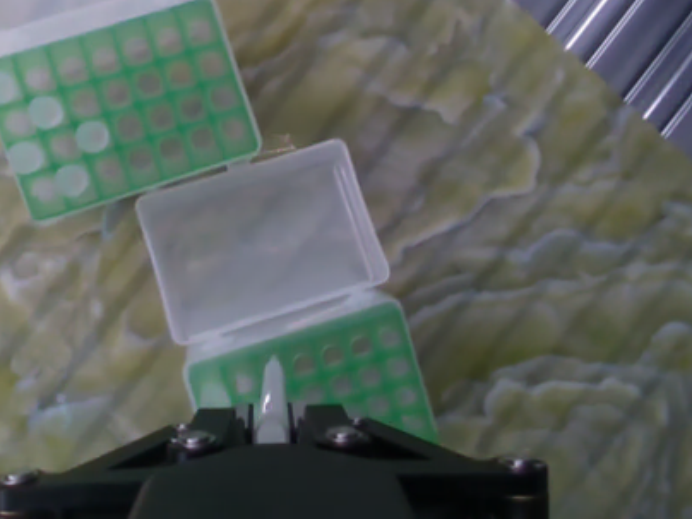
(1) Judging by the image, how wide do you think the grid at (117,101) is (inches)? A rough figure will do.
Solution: 3 inches
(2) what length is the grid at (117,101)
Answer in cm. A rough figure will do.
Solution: 12 centimeters
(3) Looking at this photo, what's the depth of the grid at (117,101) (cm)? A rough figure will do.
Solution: 39 centimeters
